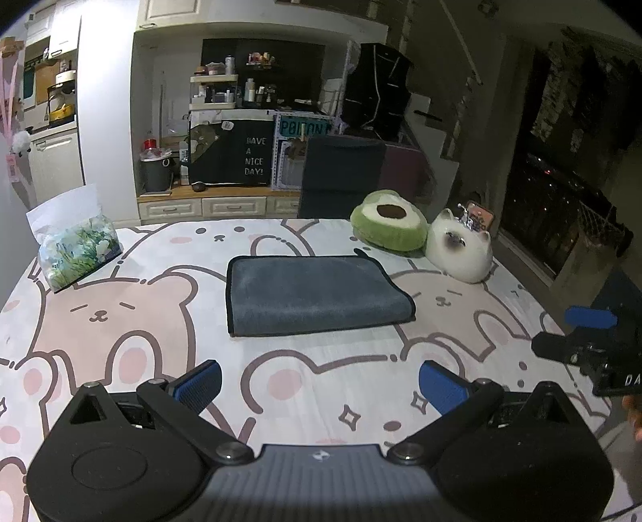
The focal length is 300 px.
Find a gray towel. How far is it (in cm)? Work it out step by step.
Pixel: (313, 295)
Opposite edges: (225, 298), (399, 287)
Size in pixels = √((399 − 225)² + (298 − 287)²) = 174 px
Real size ≈ 30.0 cm
Distance = focal length × real size ÷ size in pixels = 300 × 30.0 ÷ 174 = 51.7 cm
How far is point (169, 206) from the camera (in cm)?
194.4
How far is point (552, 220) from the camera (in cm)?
212.1
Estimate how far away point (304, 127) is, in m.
1.854
